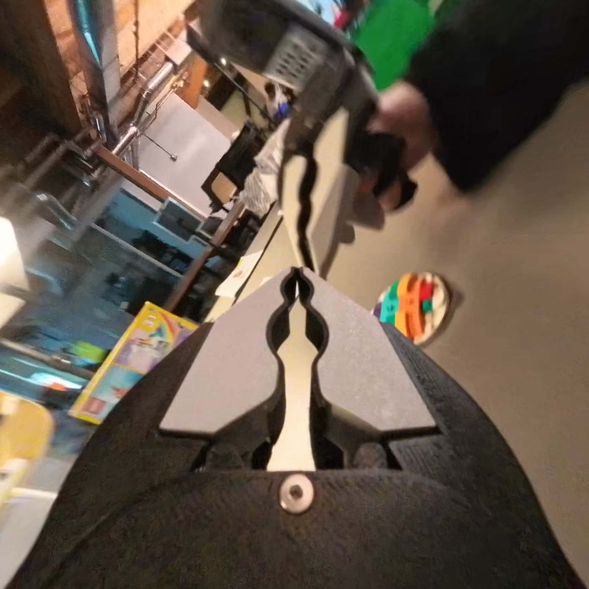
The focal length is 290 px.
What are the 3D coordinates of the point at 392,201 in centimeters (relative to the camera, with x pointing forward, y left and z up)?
(23.3, -8.1, 7.6)

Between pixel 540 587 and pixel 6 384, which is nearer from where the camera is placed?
pixel 540 587

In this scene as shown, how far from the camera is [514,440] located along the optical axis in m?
0.12

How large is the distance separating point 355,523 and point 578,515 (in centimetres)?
11.1

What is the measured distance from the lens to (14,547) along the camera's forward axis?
307.3 centimetres

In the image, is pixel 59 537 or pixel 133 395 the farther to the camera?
pixel 133 395

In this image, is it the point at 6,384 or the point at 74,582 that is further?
the point at 6,384

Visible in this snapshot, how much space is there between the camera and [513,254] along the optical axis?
6.62 inches

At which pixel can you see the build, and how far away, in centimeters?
(414, 308), 19.5 centimeters

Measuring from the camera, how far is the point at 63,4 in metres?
3.31

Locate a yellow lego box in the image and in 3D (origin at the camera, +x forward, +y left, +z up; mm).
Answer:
(135, 360), at (462, 251, -105)

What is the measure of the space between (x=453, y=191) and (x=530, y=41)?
9.6cm

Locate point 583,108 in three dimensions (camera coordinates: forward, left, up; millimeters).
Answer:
(182, -187, 120)

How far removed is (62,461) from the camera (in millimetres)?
4077

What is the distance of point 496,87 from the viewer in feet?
0.63

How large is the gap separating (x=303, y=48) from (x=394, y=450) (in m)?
0.24

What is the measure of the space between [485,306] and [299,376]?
170mm

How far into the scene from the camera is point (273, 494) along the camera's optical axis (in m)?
0.05

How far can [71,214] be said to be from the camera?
15.544 ft
